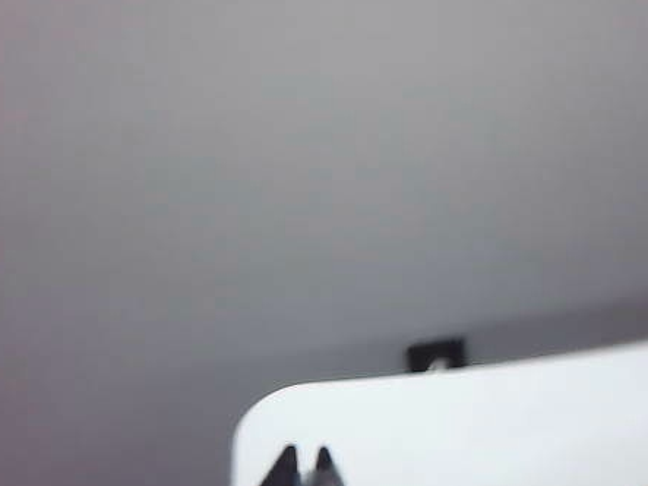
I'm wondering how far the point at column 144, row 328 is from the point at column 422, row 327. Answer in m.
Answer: 0.363 metres
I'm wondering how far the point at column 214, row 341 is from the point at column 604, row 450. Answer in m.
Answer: 0.559 metres
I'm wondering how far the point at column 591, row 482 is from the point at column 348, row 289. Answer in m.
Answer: 0.467 metres
